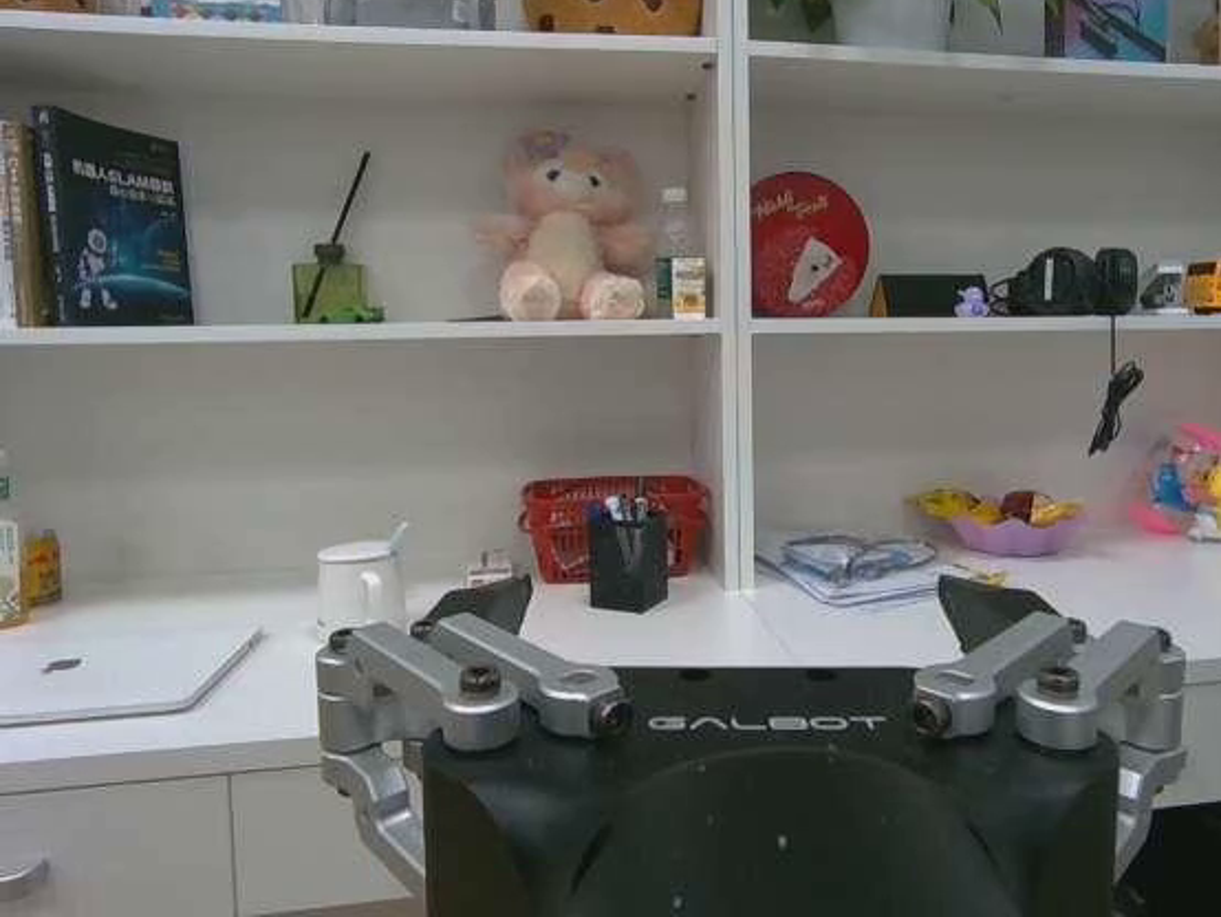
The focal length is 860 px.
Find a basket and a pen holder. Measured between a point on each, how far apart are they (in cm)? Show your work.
Basket: at (556, 503), depth: about 108.6 cm
Pen holder: at (624, 552), depth: about 99.3 cm
Difference across the image: about 10.3 cm
Depth difference = 108.6 - 99.3 = 9.3 cm
Straight-line distance = sqrt(difference across the image^2 + depth difference^2) = sqrt(10.3^2 + 9.3^2) = 13.9 cm
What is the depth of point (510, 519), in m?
1.26
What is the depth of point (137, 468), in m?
1.17
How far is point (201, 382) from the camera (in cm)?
117.8
